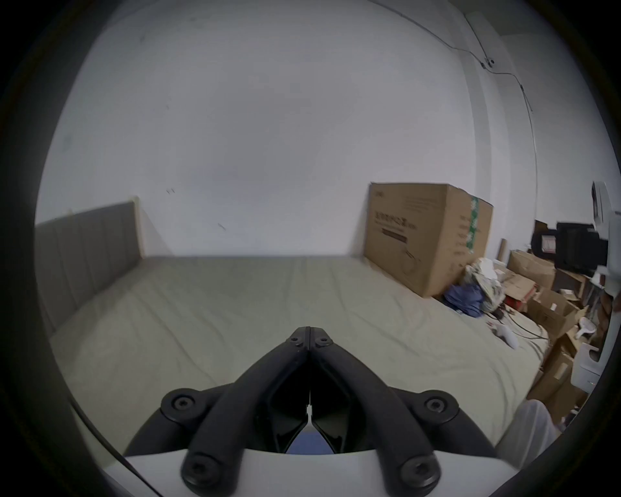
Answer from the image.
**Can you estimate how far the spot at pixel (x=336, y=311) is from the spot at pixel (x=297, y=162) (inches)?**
Close to 32.9 inches.

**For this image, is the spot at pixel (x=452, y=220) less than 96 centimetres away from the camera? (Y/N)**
Y

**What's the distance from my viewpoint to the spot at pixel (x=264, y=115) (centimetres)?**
Roughly 85.6 centimetres.

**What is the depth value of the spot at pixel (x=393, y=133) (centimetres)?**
Roughly 106.3 centimetres.

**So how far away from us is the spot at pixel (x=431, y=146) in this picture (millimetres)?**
The spot at pixel (x=431, y=146) sits about 1163 millimetres away.

